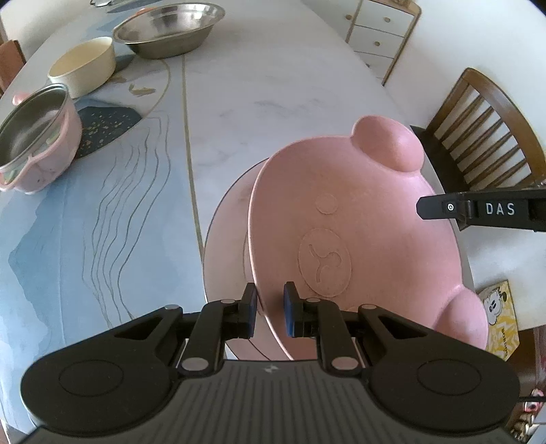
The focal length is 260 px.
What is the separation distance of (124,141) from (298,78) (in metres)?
0.253

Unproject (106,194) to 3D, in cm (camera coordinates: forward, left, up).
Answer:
(22.2, 16.8, 3.3)

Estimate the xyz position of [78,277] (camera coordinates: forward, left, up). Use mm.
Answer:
(186, 179, -48)

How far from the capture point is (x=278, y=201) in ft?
0.576

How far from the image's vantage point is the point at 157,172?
0.784 feet

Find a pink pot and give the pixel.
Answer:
[37,143]

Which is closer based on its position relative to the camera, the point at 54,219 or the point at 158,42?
the point at 54,219

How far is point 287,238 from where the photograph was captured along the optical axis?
172 mm

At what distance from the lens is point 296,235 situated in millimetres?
176

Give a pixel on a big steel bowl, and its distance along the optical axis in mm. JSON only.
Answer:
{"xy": [169, 27], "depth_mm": 349}

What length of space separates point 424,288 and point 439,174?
77.0cm

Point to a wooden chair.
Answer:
(488,126)

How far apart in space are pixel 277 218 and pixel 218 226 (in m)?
0.044

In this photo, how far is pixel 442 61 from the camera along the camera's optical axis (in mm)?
715

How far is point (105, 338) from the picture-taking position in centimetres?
6.1

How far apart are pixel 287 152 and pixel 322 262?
0.083 meters

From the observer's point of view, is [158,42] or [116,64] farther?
[116,64]

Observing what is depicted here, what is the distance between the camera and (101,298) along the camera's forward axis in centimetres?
18.3

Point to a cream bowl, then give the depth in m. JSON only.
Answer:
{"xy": [83, 67], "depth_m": 0.227}

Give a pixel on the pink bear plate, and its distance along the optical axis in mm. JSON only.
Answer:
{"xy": [341, 218], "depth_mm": 193}

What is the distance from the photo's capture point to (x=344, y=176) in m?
0.201

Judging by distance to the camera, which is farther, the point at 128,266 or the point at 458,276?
the point at 128,266
